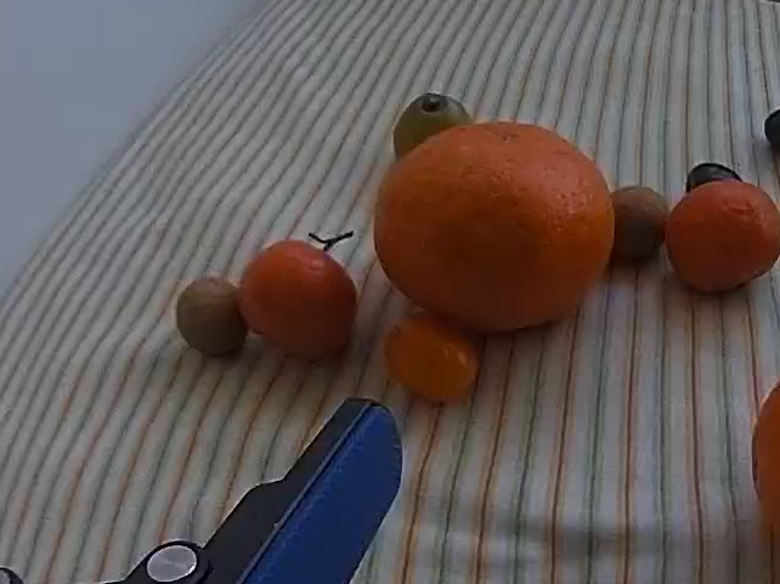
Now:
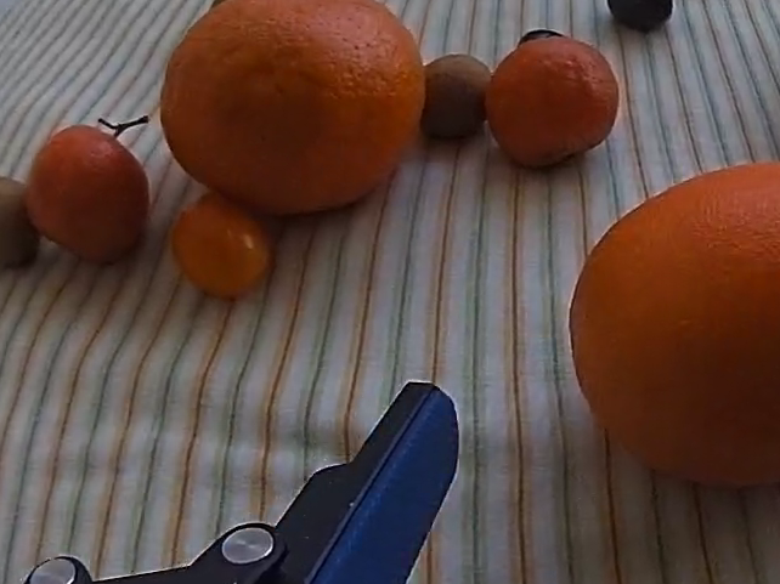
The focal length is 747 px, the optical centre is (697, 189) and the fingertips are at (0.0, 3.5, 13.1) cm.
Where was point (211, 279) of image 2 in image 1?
[423, 385]
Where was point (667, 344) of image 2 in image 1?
out of view
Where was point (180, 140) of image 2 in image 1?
[398, 266]
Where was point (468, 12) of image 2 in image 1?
[636, 135]
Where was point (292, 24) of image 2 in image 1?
[505, 174]
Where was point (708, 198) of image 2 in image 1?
out of view
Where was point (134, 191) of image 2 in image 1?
[345, 302]
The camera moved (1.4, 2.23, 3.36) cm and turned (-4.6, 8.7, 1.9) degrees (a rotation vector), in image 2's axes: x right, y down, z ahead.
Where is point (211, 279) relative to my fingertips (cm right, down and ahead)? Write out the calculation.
Same point in image 1: (423, 385)
Lens distortion: too large to triangulate
Estimated depth ≈ 15.3 cm
Right of the camera ≈ -11.8 cm
Down from the camera ≈ 2.2 cm
Offset = (right, down, depth) − fingertips = (-11.8, 2.2, 15.3) − (0.0, 3.5, 13.1) = (-11.8, -1.3, 2.2) cm
Between the fingers? no
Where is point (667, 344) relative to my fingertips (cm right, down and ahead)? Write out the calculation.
Same point in image 1: out of view, so can't triangulate
Estimated depth ≈ 12.1 cm
Right of the camera = (x − centre x) × depth / focal length = (667 − 697) × 12.1 / 747 = -0.5 cm
Down from the camera = (y − centre y) × depth / focal length = (344 − 189) × 12.1 / 747 = 2.5 cm
Offset = (right, down, depth) − fingertips = (-0.5, 2.5, 12.1) − (0.0, 3.5, 13.1) = (-0.5, -1.0, -1.0) cm
Between the fingers? maybe
